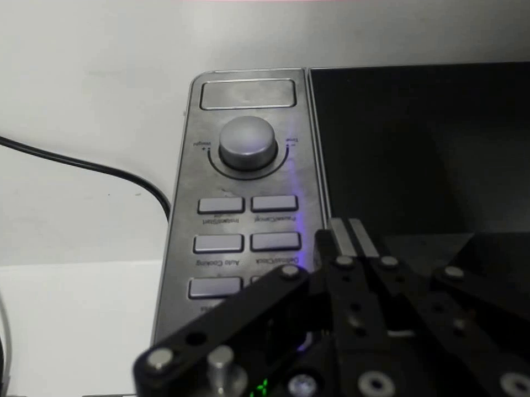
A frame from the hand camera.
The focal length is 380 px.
Give me the width of the round knob at <248, 144>, please. Answer in meters. Tell me briefly. In reality, the round knob at <248, 144> is 0.030 metres wide.
